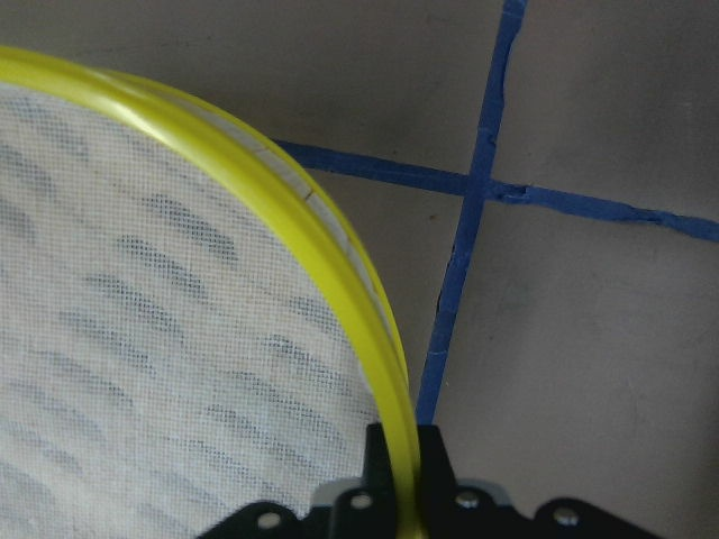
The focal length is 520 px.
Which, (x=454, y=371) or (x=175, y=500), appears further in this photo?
(x=454, y=371)

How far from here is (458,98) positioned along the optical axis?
0.773 feet

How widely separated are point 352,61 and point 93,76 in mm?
142

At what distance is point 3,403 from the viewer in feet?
0.520

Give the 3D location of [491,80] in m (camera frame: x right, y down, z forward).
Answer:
(0.058, -0.085, 0.235)

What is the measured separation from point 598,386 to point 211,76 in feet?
0.790

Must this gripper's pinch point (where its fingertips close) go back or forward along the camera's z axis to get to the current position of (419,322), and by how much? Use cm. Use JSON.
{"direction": "forward", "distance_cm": 9.8}

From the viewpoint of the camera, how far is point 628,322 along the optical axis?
26.3cm

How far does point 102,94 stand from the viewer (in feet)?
0.351

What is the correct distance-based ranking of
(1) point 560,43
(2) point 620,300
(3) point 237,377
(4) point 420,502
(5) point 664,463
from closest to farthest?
(4) point 420,502 < (3) point 237,377 < (1) point 560,43 < (2) point 620,300 < (5) point 664,463

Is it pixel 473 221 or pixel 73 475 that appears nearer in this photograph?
pixel 73 475

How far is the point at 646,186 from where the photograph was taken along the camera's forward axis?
24.8cm

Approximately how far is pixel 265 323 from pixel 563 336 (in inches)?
6.85

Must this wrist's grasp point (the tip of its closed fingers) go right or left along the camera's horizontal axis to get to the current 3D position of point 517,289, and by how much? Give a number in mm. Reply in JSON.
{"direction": "right", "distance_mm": 64}

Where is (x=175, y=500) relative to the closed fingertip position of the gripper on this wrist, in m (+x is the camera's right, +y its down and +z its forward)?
(-0.070, 0.015, 0.004)

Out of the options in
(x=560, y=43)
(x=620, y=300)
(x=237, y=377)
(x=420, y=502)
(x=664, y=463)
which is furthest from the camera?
(x=664, y=463)

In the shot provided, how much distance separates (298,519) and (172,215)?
0.082 metres

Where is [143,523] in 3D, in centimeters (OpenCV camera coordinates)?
(-7.0, 8.2, 16.7)

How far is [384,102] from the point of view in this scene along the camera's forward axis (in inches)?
9.24

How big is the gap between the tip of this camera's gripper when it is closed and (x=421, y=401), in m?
0.109

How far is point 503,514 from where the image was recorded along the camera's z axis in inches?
4.35

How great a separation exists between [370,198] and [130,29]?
0.414ft

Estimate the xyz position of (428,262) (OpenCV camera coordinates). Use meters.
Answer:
(0.032, -0.004, 0.251)

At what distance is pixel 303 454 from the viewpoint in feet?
0.507

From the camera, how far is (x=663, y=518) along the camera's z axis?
0.289m

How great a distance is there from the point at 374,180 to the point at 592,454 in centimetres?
18.6

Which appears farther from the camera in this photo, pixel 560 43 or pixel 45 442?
pixel 560 43
